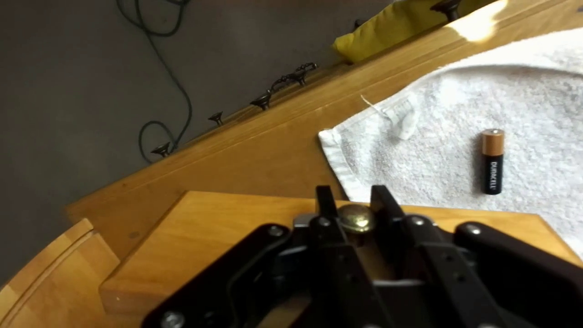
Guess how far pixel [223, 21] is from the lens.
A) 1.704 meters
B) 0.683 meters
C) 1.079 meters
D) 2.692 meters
C
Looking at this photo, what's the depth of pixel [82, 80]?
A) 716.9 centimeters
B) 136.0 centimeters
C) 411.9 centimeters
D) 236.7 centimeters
B
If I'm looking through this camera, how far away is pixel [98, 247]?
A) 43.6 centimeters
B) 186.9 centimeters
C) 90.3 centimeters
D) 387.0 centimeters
A
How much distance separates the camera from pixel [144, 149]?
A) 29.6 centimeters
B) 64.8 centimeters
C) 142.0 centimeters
C
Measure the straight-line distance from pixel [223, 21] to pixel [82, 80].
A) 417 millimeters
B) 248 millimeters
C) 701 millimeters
C
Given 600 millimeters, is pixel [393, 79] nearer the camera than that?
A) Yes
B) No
A
